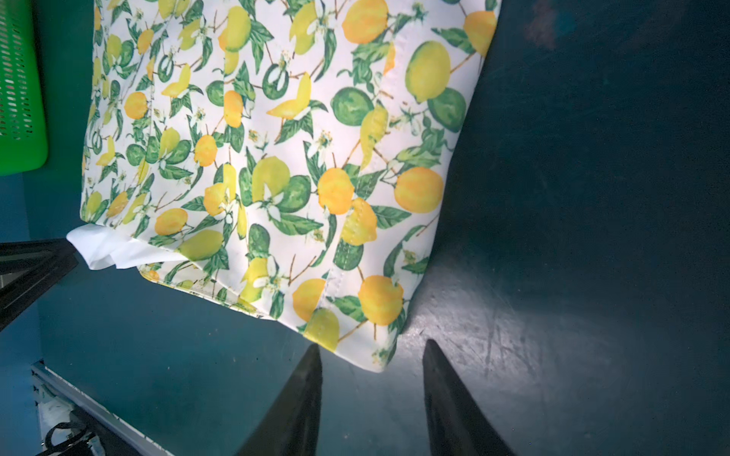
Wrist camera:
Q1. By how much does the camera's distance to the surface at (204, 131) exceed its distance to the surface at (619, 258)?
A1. 3.5 inches.

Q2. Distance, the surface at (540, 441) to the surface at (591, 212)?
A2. 4.3 inches.

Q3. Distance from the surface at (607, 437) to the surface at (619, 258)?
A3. 3.0 inches.

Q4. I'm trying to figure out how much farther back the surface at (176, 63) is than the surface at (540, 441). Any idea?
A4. 3.3 inches.

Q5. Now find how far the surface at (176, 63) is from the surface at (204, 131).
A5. 2.6 inches.

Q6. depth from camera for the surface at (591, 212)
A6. 4.5 inches.

